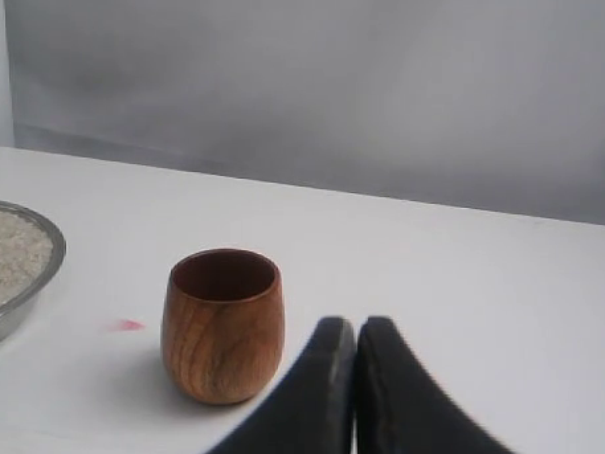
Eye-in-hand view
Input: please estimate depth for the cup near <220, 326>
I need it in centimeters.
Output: 36.6 cm
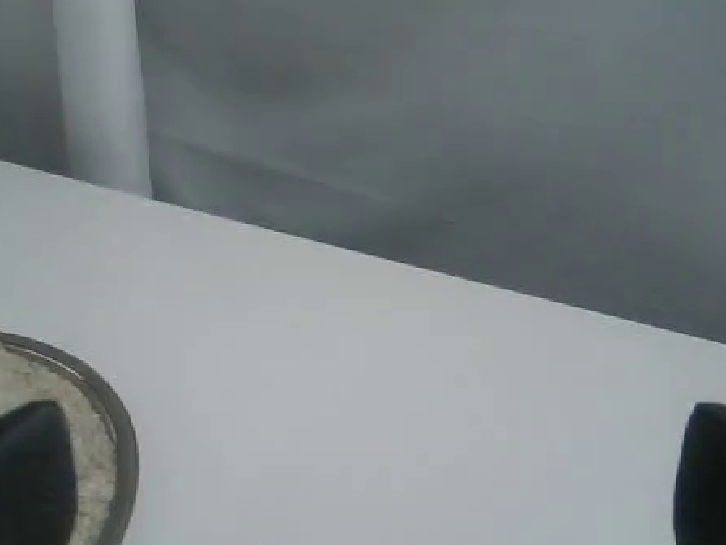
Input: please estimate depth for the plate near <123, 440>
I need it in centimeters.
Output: 34.0 cm
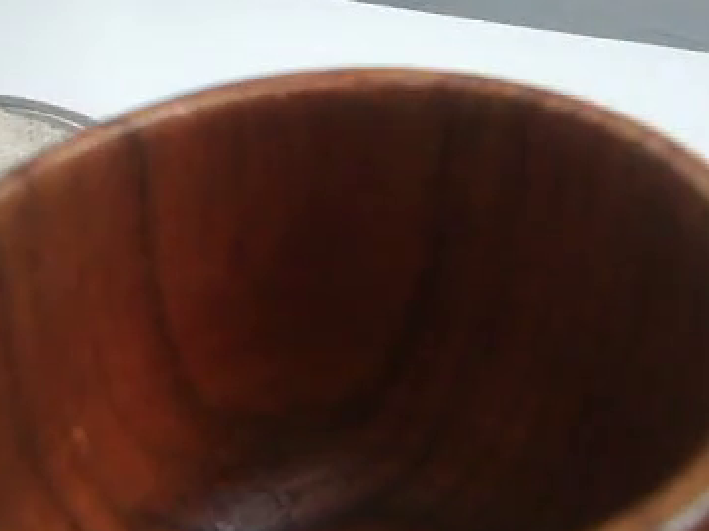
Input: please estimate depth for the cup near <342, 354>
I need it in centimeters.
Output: 12.4 cm
